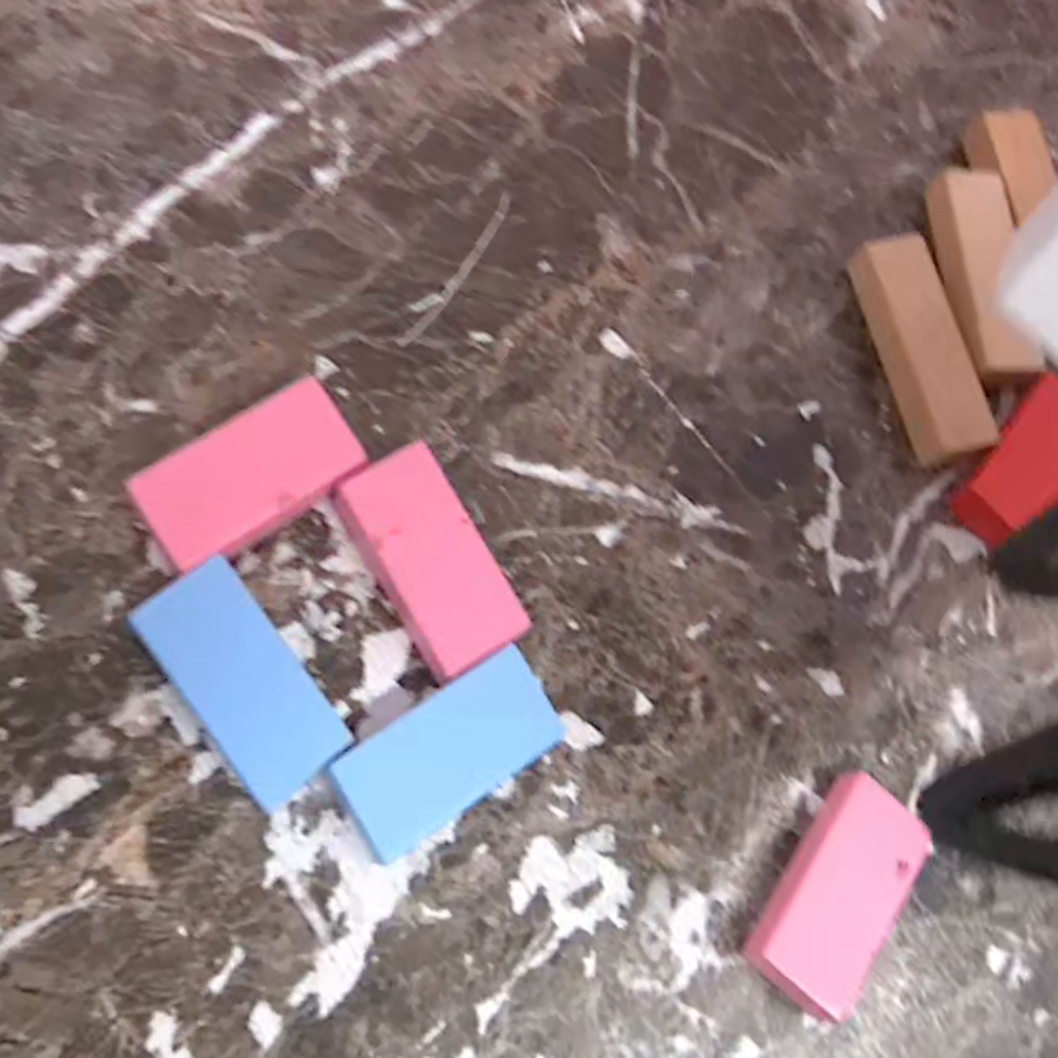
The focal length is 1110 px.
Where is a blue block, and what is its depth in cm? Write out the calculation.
Location: (208, 635)
Edges: (172, 585), (312, 778)
Apparent size = √((312 - 172)² + (778 - 585)²) = 238 px
True size ≈ 6.0 cm
Depth = focal length × true size / apparent size = 1110 × 6.0 / 238 = 28.0 cm
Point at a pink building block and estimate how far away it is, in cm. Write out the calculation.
Location: (208, 496)
Edges: (152, 532), (345, 422)
Apparent size = √((345 - 152)² + (532 - 422)²) = 222 px
True size ≈ 5.9 cm
Depth = focal length × true size / apparent size = 1110 × 5.9 / 222 = 29.5 cm
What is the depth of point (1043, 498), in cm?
37.1
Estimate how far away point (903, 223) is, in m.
0.407
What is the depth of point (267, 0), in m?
0.367
